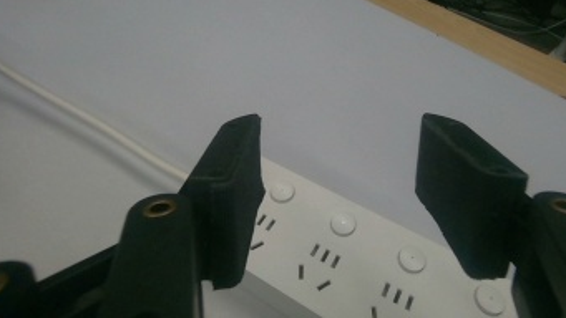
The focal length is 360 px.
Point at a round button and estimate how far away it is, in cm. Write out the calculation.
Location: (488, 297)
Opposite edges: (475, 300), (503, 300)
Apparent span = 503 - 475 = 28 px
Real span: about 1.5 cm
Depth = focal length * real span / apparent span = 360 * 1.5 / 28 = 19.3 cm
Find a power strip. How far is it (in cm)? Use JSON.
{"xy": [339, 264], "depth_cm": 19.2}
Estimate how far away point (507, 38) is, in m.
0.410
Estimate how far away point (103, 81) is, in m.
0.328
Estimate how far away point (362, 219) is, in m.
0.210
